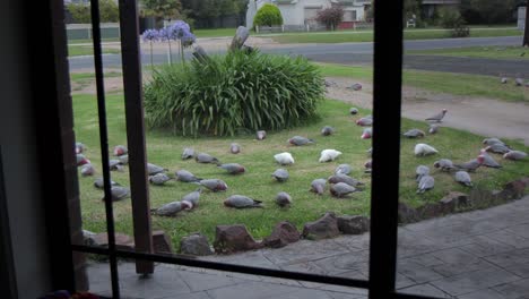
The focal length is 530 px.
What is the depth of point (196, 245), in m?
3.06
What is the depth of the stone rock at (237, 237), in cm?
302.5
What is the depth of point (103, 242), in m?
2.97
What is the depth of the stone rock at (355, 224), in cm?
326.2
